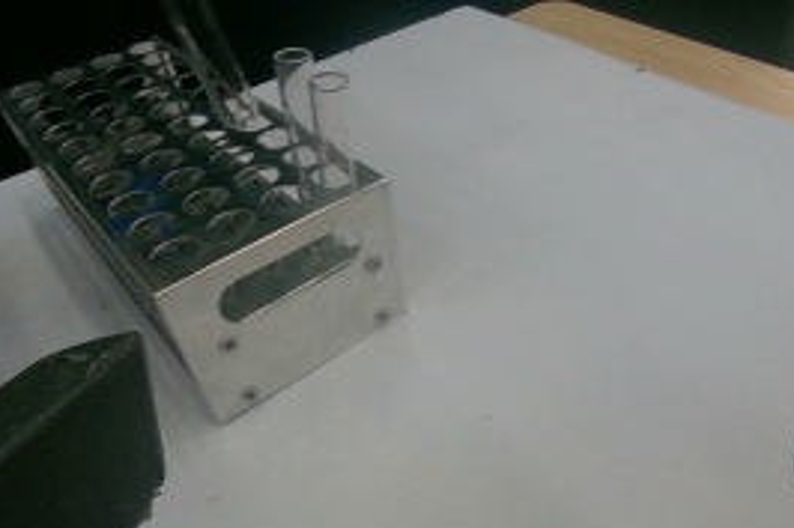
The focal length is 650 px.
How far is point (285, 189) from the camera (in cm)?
26.1
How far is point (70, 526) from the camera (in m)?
0.068
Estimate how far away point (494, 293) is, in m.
0.315
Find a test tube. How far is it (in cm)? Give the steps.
Location: (329, 82)
Edges: (330, 72), (335, 188)
Size in pixels = sqrt((335 - 330)^2 + (188 - 72)^2) = 116 px
True size: about 4.3 cm
Depth = focal length * true size / size in pixels = 650 * 4.3 / 116 = 24.1 cm
